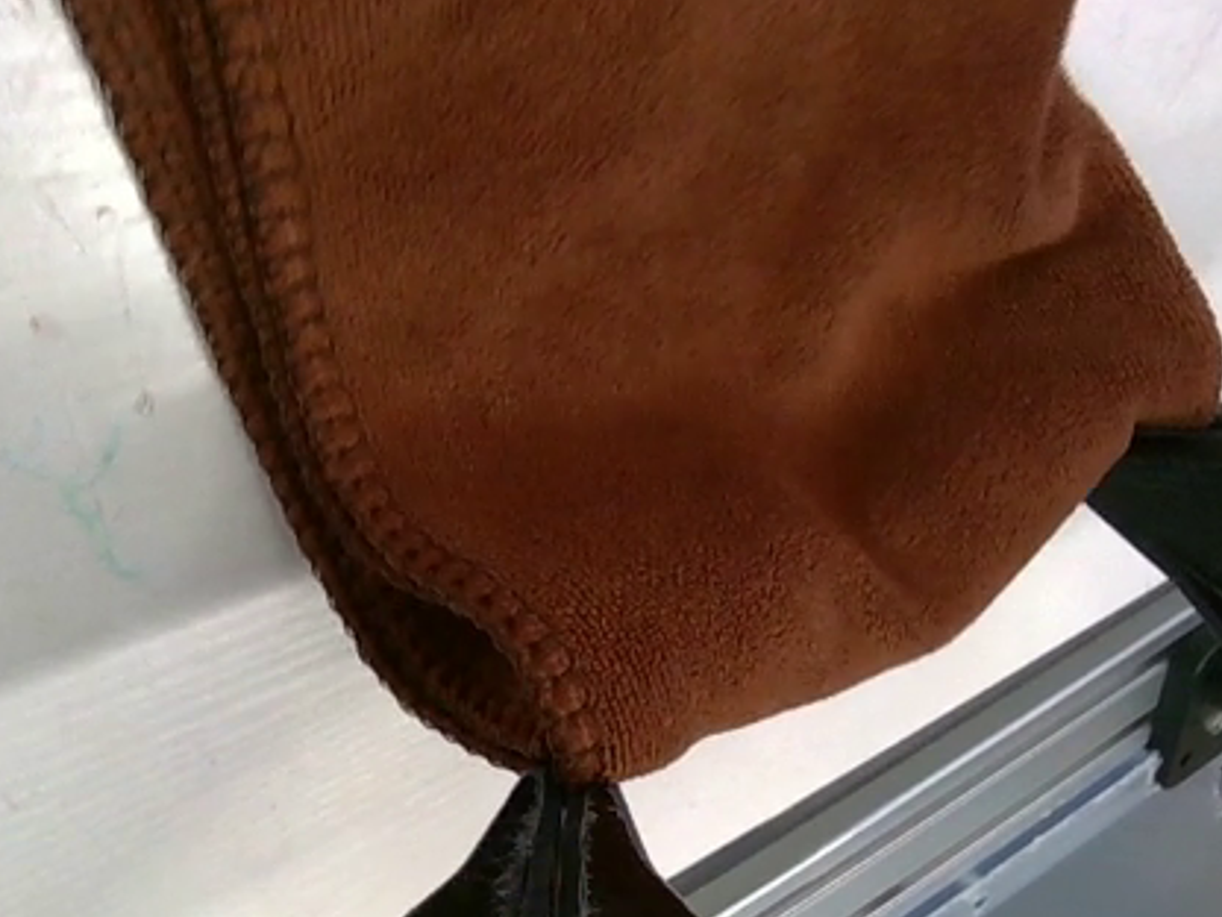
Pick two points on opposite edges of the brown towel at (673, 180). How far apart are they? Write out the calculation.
Real size ≈ 13.5 cm
Opposite edges: (220, 369), (1066, 17)
Size in the image = √((1066 − 220)² + (369 − 17)²) = 916 px
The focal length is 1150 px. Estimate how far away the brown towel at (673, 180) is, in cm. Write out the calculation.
Depth = focal length × real size ÷ size in the image = 1150 × 13.5 ÷ 916 = 16.9 cm
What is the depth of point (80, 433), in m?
0.147
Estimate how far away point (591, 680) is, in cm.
13.9
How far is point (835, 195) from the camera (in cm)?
17.7
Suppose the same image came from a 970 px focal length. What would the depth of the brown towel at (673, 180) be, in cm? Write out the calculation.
Depth = focal length × real size ÷ size in the image = 970 × 13.5 ÷ 916 = 14.3 cm
